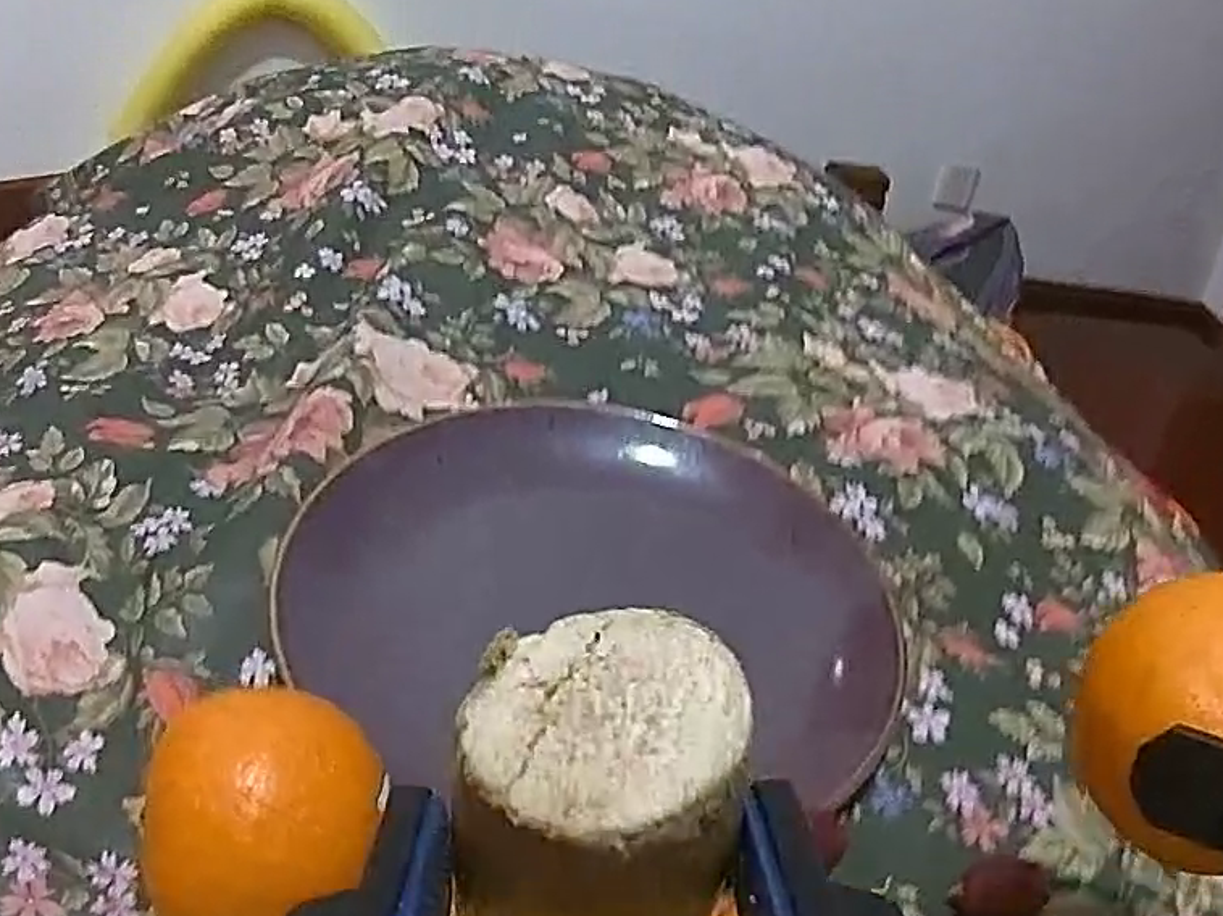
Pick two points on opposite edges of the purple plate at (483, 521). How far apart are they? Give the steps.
Physical size ≈ 19.9 cm
Opposite edges: (273, 583), (895, 616)
Apparent size = √((895 - 273)² + (616 - 583)²) = 623 px
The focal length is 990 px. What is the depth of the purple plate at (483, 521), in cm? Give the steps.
Distance = focal length × physical size / apparent size = 990 × 19.9 / 623 = 31.6 cm
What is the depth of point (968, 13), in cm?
149.8
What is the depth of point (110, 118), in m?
1.300
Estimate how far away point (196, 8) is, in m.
1.225
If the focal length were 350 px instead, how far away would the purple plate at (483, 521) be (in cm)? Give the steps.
Distance = focal length × physical size / apparent size = 350 × 19.9 / 623 = 11.2 cm
